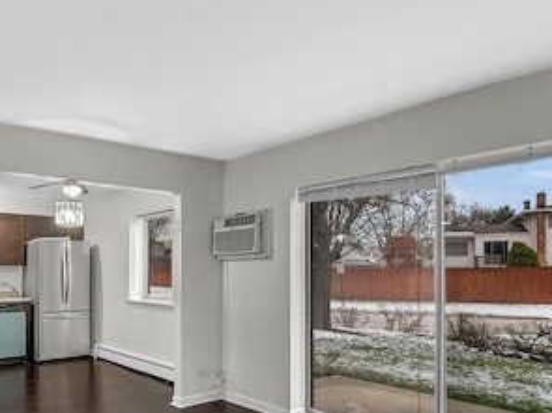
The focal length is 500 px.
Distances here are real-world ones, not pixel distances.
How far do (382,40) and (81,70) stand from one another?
1634 mm

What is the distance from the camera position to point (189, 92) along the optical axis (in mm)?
3269

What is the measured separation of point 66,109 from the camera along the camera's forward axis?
3434 millimetres

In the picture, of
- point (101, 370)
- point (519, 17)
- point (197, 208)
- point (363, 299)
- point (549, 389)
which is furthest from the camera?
point (101, 370)

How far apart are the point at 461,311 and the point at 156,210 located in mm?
3911

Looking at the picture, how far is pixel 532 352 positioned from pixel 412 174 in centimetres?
143

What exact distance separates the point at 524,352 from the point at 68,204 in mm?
4154

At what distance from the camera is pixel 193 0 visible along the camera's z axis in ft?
7.31

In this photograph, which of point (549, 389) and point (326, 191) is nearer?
point (549, 389)

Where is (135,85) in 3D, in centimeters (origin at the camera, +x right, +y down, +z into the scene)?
(-88, -73, 309)

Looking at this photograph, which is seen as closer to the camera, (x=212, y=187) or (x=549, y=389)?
(x=549, y=389)

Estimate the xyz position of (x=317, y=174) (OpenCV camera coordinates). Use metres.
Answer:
(0.32, -0.24, 4.40)

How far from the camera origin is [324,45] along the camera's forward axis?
2.75 metres

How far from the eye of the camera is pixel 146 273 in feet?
21.7

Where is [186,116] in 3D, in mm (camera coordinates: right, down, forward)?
(-693, -650, 3751)

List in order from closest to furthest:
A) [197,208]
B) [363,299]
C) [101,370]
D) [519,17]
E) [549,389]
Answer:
[519,17] < [549,389] < [363,299] < [197,208] < [101,370]

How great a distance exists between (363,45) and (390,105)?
3.42 feet

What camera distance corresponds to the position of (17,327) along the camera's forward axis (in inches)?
251

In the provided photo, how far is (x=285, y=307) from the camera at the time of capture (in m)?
4.50

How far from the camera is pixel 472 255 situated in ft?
11.9

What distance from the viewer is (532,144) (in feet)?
10.7

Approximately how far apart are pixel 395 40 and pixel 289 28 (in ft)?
1.85

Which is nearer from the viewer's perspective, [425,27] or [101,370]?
[425,27]
